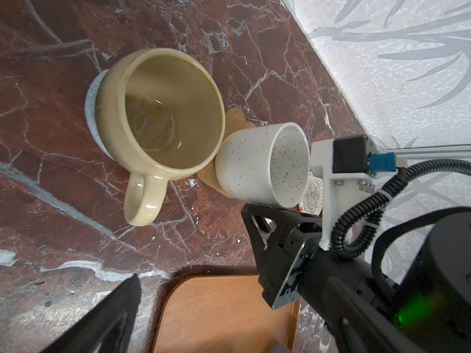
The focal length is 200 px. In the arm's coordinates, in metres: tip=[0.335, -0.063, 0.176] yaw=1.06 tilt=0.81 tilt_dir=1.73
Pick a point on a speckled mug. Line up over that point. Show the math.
Speckled mug: at (263, 155)
Where the gripper would land: (135, 224)
Error right in the image ≈ 0.094 m
Error up in the image ≈ 0.070 m
Image right, in the arm's axes = (cos(yaw), sin(yaw)) = (cos(1.06), sin(1.06)) = (0.489, 0.872)
Image up, in the arm's axes = (-sin(yaw), cos(yaw)) = (-0.872, 0.489)
Move = error right × image right + error up × image up = 0.094 × (0.489, 0.872) + 0.070 × (-0.872, 0.489) = (-0.015, 0.116) m
Goal = tip + move = (0.335, -0.063) + (-0.015, 0.116) = (0.320, 0.053) m
Length of the move = √((-0.015)² + 0.116²) = 0.117 m
Lined up to begin with (within 0.02 m)? 0.117 ≥ 0.02, so no
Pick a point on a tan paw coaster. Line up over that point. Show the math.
Tan paw coaster: at (236, 123)
Where the gripper would land: (135, 224)
Error right in the image ≈ 0.138 m
Error up in the image ≈ 0.126 m
Image right, in the arm's axes = (cos(yaw), sin(yaw)) = (cos(1.06), sin(1.06)) = (0.489, 0.872)
Image up, in the arm's axes = (-sin(yaw), cos(yaw)) = (-0.872, 0.489)
Move = error right × image right + error up × image up = 0.138 × (0.489, 0.872) + 0.126 × (-0.872, 0.489) = (-0.042, 0.182) m
Goal = tip + move = (0.335, -0.063) + (-0.042, 0.182) = (0.293, 0.119) m
Length of the move = √((-0.042)² + 0.182²) = 0.187 m
Lined up to begin with (within 0.02 m)? 0.187 ≥ 0.02, so no
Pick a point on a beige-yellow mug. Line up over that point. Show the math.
Beige-yellow mug: at (159, 114)
Where the gripper would land: (135, 224)
Error right in the image ≈ 0.021 m
Error up in the image ≈ 0.115 m
Image right, in the arm's axes = (cos(yaw), sin(yaw)) = (cos(1.06), sin(1.06)) = (0.489, 0.872)
Image up, in the arm's axes = (-sin(yaw), cos(yaw)) = (-0.872, 0.489)
Move = error right × image right + error up × image up = 0.021 × (0.489, 0.872) + 0.115 × (-0.872, 0.489) = (-0.090, 0.075) m
Goal = tip + move = (0.335, -0.063) + (-0.090, 0.075) = (0.245, 0.012) m
Length of the move = √((-0.090)² + 0.075²) = 0.117 m
Lined up to begin with (within 0.02 m)? 0.117 ≥ 0.02, so no
